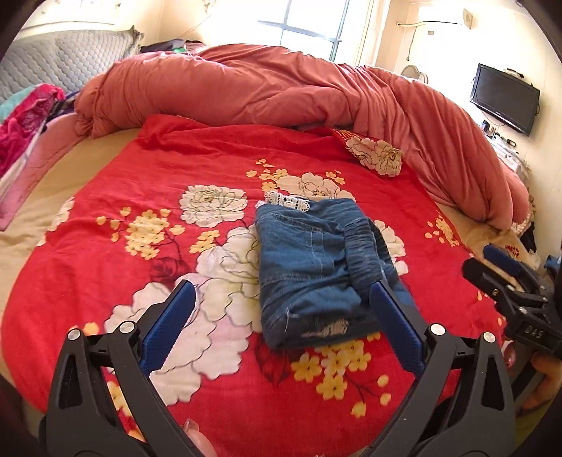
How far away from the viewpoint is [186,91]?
462 millimetres

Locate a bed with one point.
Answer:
(53, 197)

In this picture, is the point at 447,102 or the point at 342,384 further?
the point at 447,102

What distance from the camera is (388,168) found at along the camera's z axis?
498 millimetres

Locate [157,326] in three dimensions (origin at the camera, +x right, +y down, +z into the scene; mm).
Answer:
(-48, 40, 69)

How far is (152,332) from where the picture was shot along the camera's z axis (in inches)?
2.53

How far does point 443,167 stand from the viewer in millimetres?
485

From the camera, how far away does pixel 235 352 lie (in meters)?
0.167

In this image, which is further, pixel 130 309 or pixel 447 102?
pixel 447 102

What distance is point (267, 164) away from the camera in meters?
0.464

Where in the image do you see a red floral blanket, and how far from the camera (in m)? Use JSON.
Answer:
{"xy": [218, 169], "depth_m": 0.418}

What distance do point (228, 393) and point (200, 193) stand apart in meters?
0.302

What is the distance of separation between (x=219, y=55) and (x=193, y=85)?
0.667ft

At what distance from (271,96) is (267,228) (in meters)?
0.454

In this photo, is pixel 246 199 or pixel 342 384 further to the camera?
pixel 246 199

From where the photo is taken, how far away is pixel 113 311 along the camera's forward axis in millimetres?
164

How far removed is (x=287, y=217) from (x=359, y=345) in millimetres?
171

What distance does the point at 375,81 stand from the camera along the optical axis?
1.845 feet

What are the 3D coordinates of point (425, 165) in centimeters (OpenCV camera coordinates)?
(43.4, -17.7, 52.5)
